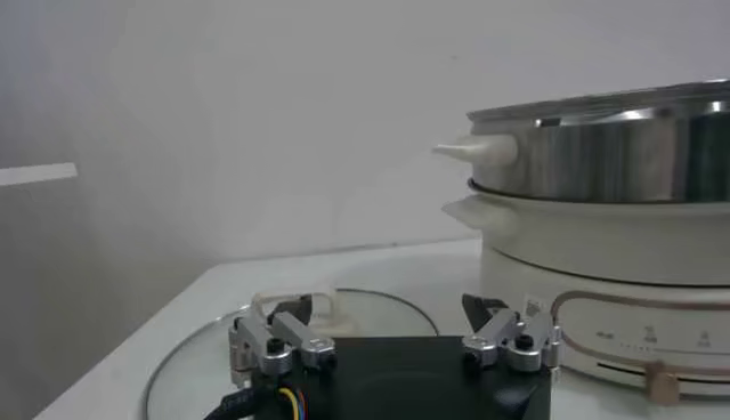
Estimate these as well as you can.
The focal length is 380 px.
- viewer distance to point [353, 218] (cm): 70.4
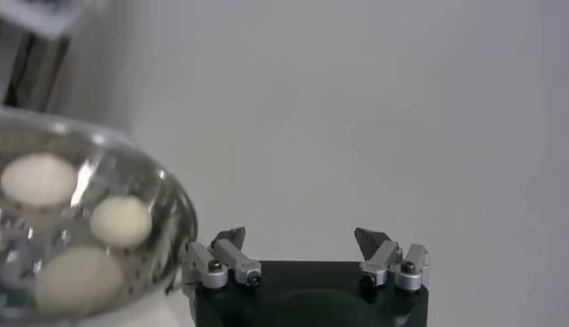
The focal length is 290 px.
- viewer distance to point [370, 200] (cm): 44.4
